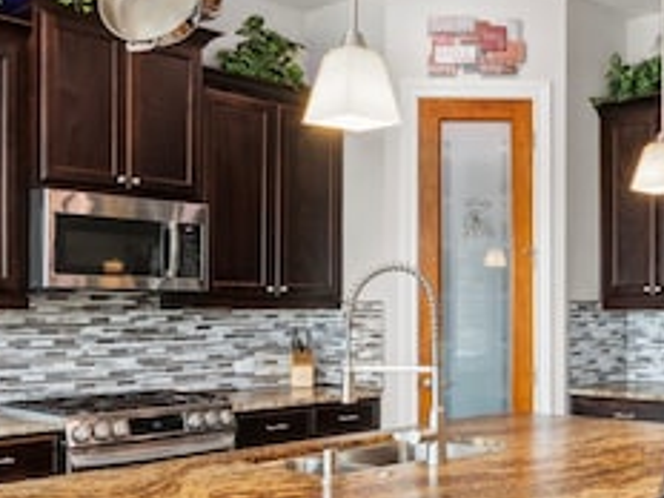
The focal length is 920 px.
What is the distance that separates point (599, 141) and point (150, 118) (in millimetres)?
2431

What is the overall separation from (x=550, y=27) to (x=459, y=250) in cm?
128

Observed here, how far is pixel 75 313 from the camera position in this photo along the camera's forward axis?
14.2 feet

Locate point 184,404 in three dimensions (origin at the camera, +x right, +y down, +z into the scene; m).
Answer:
(-0.59, 0.65, 3.89)

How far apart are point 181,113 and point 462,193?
1.50m

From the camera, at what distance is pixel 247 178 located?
15.2 feet

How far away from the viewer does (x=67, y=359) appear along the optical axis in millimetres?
4307

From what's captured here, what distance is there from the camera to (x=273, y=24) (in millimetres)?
5291

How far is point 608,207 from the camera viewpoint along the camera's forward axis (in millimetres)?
5047

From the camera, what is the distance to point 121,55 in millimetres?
4115

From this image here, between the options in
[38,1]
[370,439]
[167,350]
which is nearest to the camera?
[370,439]

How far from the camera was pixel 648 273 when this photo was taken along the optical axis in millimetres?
4802

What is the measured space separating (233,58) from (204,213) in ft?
2.68

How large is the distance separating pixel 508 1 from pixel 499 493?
3.56 metres

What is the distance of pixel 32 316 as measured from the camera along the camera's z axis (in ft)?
13.9

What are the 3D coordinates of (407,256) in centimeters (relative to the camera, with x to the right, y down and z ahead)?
(41, 4, 483)

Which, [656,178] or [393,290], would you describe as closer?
[656,178]

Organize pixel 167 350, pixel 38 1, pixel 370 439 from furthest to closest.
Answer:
pixel 167 350 → pixel 38 1 → pixel 370 439

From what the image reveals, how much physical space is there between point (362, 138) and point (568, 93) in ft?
3.74

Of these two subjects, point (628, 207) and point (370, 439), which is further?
point (628, 207)

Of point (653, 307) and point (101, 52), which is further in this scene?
point (653, 307)

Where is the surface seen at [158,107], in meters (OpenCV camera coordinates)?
(-0.73, -0.60, 4.21)

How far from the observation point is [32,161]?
3.87 m
